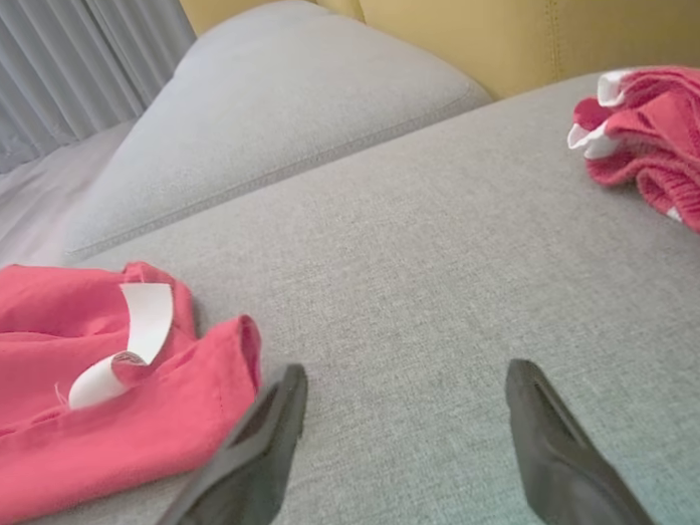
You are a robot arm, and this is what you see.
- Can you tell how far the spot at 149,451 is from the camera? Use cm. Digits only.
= 17.0
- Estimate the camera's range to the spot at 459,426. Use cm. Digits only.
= 14.8
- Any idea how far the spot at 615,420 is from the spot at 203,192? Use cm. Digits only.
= 51.8
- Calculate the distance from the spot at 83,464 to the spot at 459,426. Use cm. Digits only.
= 13.5
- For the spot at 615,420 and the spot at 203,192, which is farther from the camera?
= spot at 203,192
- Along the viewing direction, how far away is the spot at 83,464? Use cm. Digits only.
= 17.6
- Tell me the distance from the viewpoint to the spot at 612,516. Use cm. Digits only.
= 6.2
